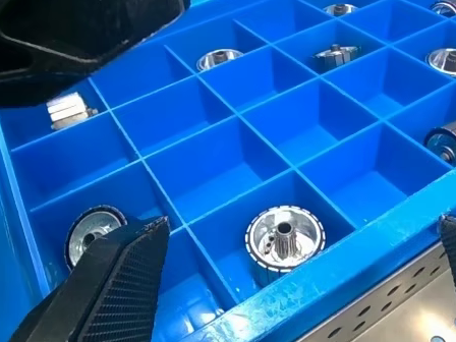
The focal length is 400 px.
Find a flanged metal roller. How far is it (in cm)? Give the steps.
Position in the image: (285, 234)
Edges: (250, 256), (317, 218)
Span in pixels = √((317 - 250)² + (256 - 218)²) = 77 px
True span ≈ 3.5 cm
Distance = focal length × true span / span in pixels = 400 × 3.5 / 77 = 18.2 cm
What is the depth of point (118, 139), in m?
0.246
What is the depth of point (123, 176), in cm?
20.5
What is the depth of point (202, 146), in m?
0.223
